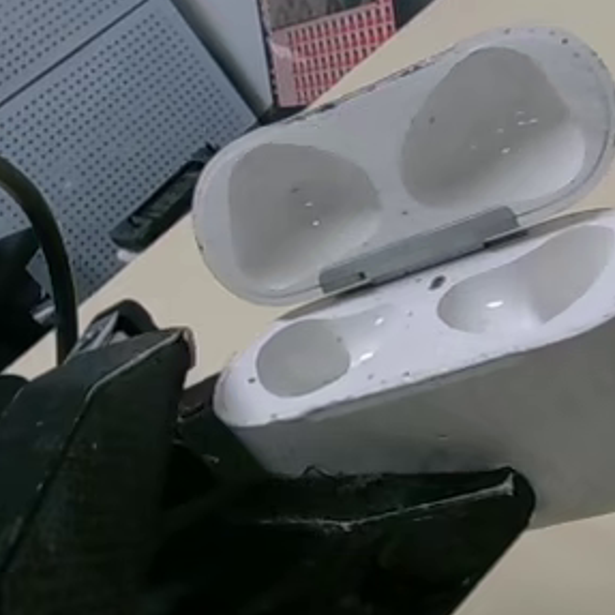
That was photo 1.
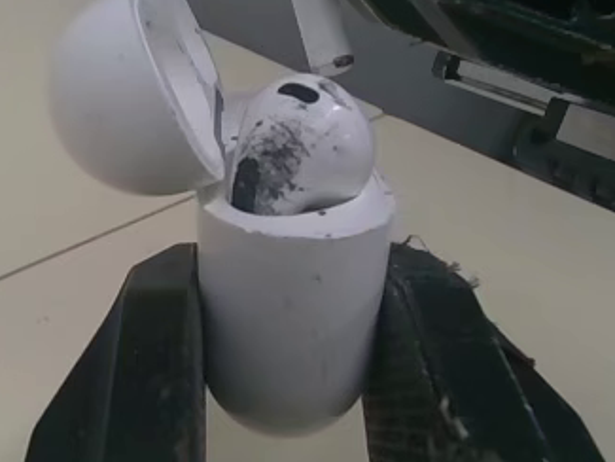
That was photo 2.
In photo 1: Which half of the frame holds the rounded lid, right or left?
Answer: Right
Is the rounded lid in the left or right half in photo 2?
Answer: Left
